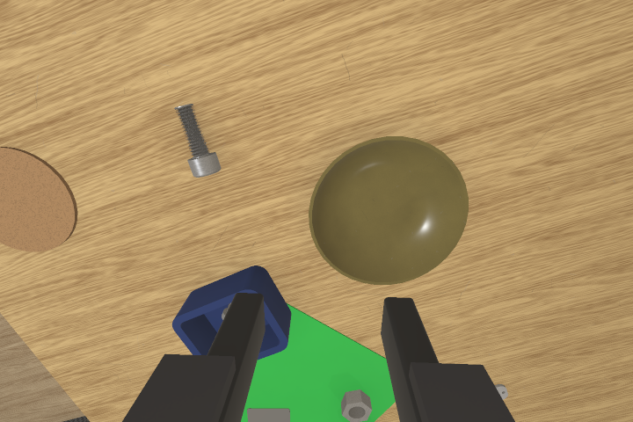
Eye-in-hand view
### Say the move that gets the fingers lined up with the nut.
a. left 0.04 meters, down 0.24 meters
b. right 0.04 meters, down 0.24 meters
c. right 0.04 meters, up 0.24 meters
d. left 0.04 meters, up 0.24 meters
b

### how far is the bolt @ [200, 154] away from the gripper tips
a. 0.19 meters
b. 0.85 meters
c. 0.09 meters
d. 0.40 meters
a

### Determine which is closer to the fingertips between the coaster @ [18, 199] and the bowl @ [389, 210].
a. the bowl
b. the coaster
a

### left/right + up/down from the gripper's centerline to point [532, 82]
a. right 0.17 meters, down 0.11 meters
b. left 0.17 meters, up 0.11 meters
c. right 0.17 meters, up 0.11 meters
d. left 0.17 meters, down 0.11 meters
c

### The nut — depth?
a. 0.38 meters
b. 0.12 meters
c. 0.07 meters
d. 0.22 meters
a

